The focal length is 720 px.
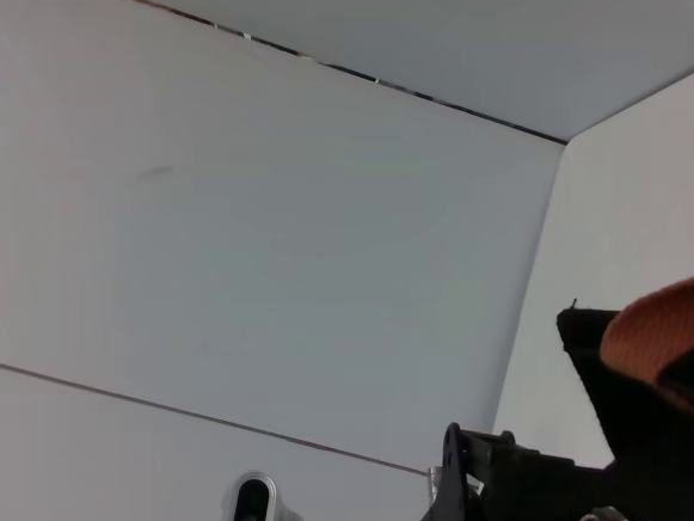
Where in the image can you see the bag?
(643,417)

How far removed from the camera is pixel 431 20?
2.184 feet

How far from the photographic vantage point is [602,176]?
75.5cm

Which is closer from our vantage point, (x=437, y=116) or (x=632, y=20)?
(x=632, y=20)

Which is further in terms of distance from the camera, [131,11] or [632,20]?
[131,11]

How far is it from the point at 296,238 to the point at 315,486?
0.27 metres

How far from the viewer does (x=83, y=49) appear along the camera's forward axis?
0.75 meters

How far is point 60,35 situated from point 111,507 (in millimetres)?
483

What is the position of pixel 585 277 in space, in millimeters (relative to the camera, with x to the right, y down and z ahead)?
(238, 17, 722)

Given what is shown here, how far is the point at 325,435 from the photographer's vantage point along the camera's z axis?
784 millimetres

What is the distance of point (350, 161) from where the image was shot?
2.629 ft

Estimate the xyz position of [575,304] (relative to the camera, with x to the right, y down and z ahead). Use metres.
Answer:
(0.228, 0.044, 0.724)

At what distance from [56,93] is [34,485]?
394 mm

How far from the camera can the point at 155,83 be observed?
0.76 metres

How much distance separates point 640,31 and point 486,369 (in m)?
0.40

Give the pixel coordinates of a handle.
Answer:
(673,325)

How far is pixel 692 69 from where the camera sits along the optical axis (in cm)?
64.6

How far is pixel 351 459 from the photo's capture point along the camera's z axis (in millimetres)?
788
